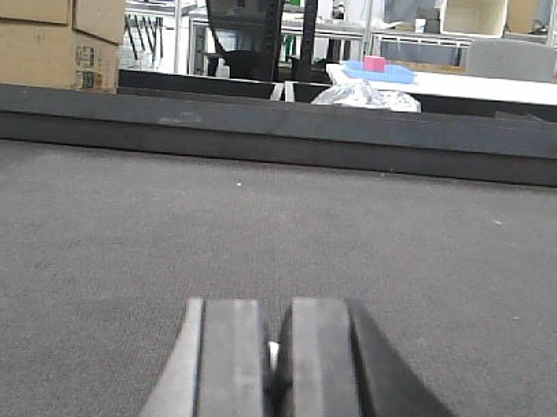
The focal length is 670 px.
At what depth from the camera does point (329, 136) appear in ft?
3.789

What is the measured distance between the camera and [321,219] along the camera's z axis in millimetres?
713

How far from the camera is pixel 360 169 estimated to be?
1130 millimetres

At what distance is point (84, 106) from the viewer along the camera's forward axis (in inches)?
34.53

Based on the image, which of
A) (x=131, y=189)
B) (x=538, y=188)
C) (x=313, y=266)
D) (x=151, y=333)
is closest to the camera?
(x=151, y=333)

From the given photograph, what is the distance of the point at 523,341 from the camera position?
512 millimetres

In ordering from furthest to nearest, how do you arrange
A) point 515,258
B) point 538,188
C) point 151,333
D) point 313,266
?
point 538,188, point 515,258, point 313,266, point 151,333

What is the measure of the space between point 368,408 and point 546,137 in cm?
114.8

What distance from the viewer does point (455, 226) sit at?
0.743m

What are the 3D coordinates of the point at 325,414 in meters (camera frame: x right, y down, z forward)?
(0.006, 0.026, 0.088)

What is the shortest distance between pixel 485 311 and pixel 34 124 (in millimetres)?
651

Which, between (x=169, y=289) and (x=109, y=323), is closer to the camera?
(x=109, y=323)

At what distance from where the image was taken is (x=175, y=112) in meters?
0.951

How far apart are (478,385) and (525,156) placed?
2.489ft

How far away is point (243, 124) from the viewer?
108.9 cm

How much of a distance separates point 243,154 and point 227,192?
1.084ft

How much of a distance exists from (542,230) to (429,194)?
148 millimetres

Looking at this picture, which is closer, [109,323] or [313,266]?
[109,323]

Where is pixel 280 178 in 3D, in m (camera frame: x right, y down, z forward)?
(0.003, -0.038, 0.848)

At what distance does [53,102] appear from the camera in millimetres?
879

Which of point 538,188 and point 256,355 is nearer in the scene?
point 256,355

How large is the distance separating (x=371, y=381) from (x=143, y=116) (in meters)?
0.850

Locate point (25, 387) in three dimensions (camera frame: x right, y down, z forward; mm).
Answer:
(-137, 97, 371)
